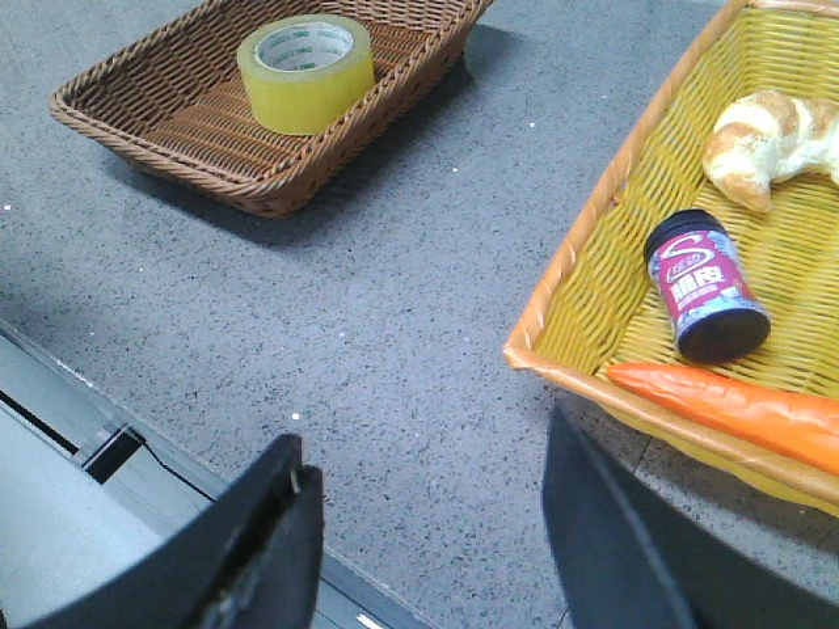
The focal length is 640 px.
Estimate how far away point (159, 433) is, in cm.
37.8
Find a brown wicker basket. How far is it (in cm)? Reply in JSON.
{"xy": [164, 104], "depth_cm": 57.7}
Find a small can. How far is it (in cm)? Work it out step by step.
Location: (721, 321)
Opposite edges: (667, 220), (736, 358)
Size in pixels = sqrt((736 - 667)^2 + (358 - 220)^2) = 154 px
Real size ≈ 8.7 cm
Distance = focal length * real size / size in pixels = 640 * 8.7 / 154 = 36.2 cm
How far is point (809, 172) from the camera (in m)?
0.451
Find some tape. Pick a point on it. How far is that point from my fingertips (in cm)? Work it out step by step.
Where the fingertips would meet: pixel (432, 476), depth ≈ 11.7 cm
Tape: pixel (292, 66), depth ≈ 55.3 cm
Forward = object depth - fingertip depth = 55.3 - 11.7 = 43.6 cm
Right of the fingertips ≈ -10.7 cm
Down from the fingertips ≈ -23.1 cm
Straight-line distance = sqrt(forward^2 + right^2 + down^2) = sqrt(43.6^2 + (-10.7)^2 + (-23.1)^2) = 50.5 cm
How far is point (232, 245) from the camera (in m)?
0.479
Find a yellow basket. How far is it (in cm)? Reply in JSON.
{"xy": [595, 315], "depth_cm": 36.3}
